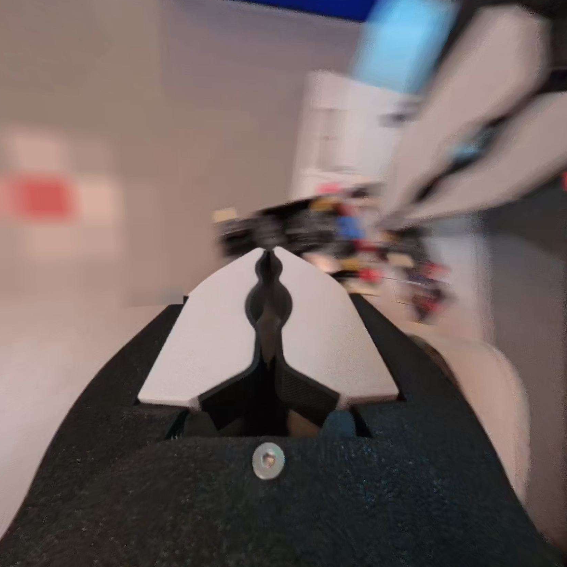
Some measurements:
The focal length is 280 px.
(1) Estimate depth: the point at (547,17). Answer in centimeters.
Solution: 9.1 cm
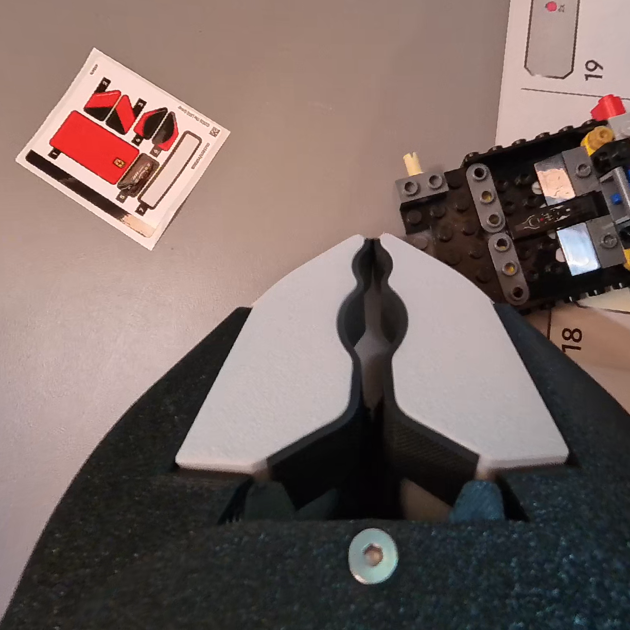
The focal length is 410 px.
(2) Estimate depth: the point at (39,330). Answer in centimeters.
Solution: 16.9 cm
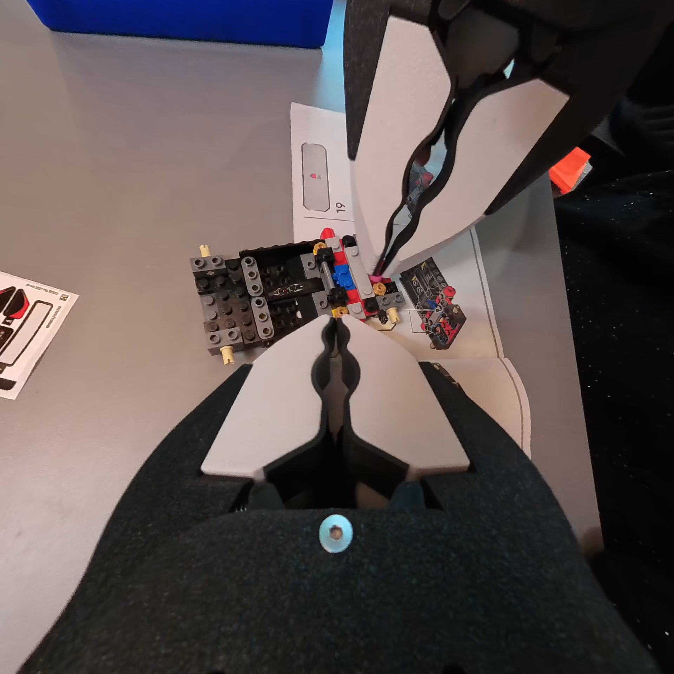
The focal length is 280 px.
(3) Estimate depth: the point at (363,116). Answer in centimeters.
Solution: 10.5 cm
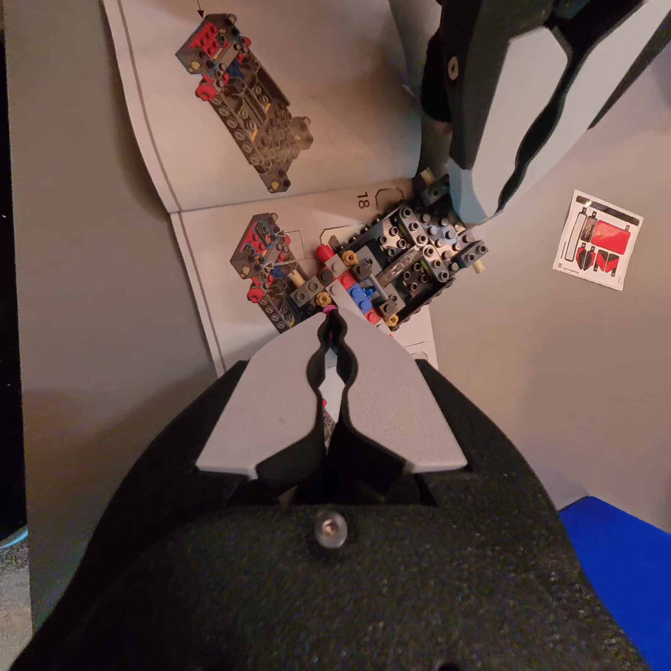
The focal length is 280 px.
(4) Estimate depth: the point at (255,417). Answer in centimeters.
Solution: 7.5 cm
